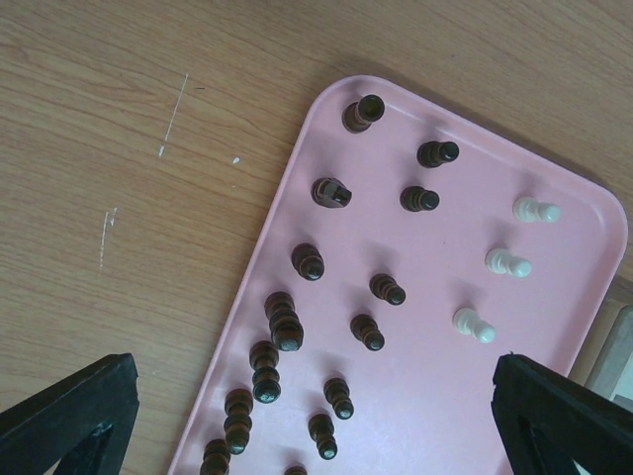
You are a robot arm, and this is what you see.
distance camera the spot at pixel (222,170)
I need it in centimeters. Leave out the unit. 21.6
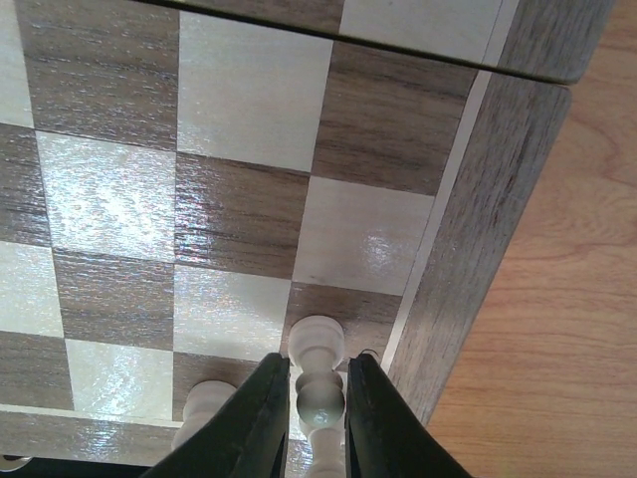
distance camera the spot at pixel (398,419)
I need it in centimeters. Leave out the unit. 6.1
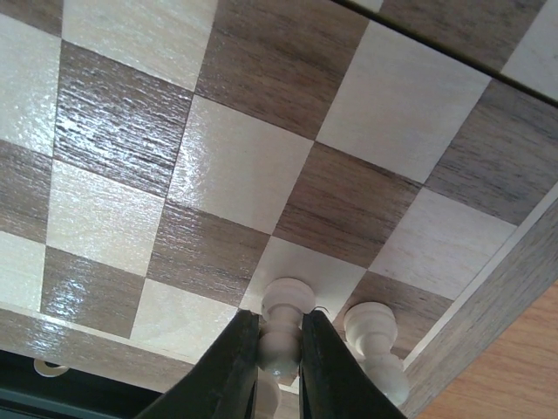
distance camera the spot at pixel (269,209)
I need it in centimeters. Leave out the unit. 9.3
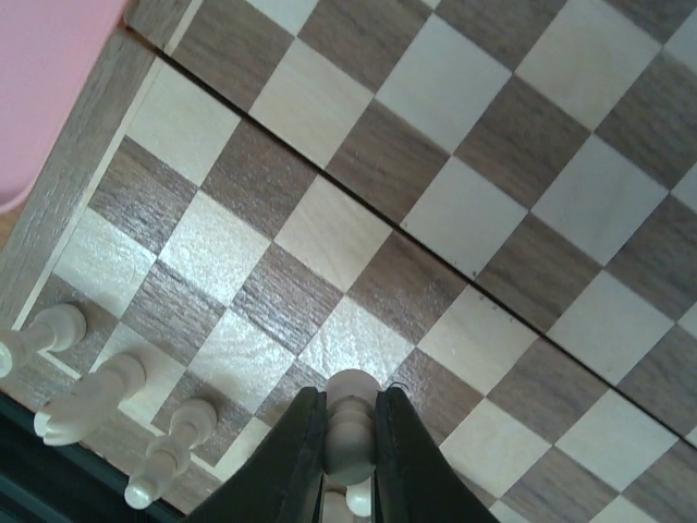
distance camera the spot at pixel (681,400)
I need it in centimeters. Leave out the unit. 14.3
